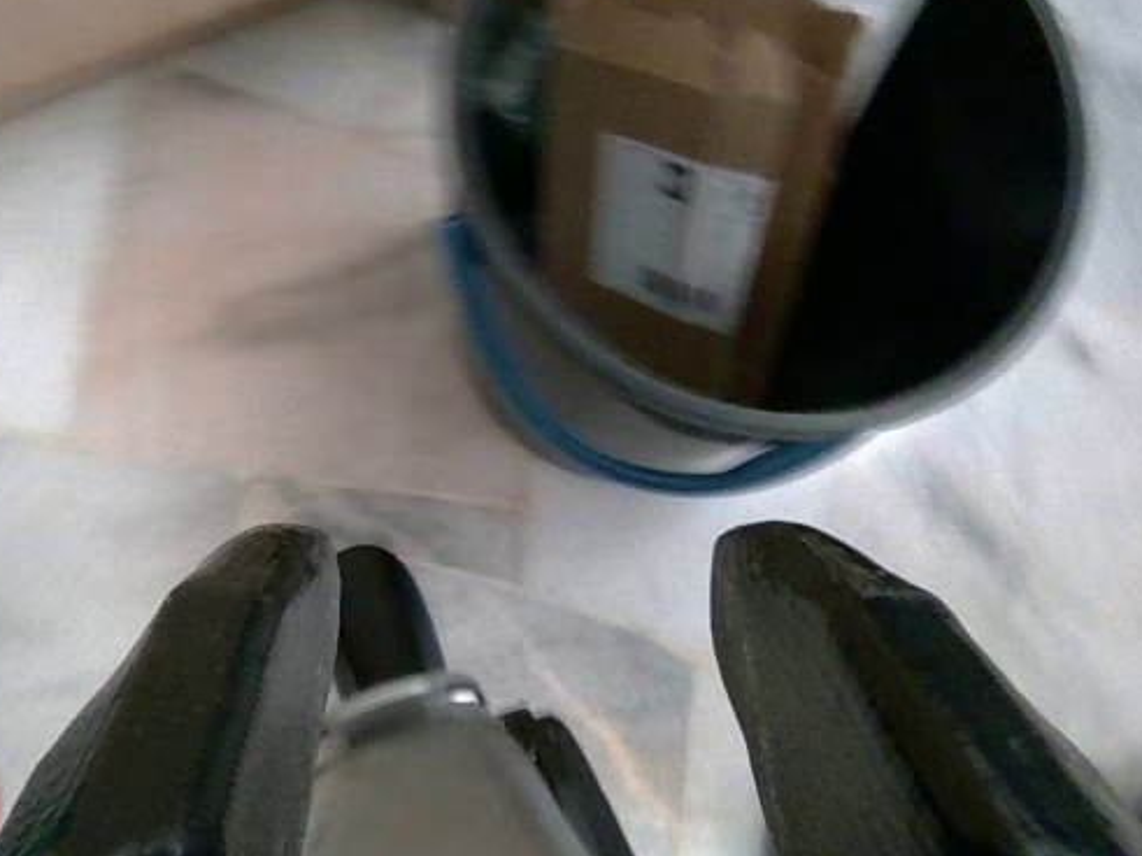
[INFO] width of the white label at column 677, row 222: 9.4 cm
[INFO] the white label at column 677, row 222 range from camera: 49.4 cm
